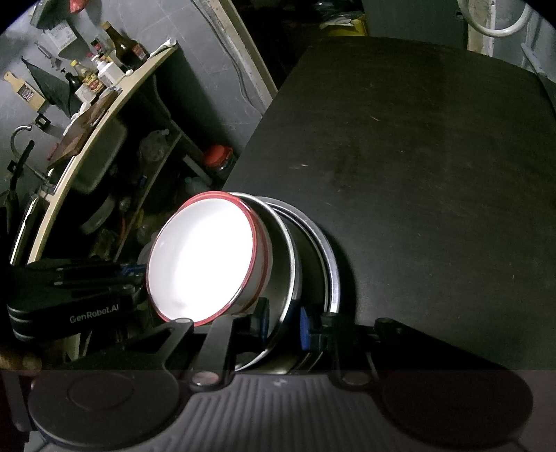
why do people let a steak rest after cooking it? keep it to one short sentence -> resting helps the meat hold on to its juices when it's cut.
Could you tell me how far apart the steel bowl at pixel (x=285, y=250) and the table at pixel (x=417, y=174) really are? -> around 154 millimeters
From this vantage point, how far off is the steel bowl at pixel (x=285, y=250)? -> around 145 millimeters
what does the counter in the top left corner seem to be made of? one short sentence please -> its top looks like it's made of wood.
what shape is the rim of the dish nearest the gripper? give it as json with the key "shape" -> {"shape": "round"}
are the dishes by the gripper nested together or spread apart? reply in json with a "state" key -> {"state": "nested together"}
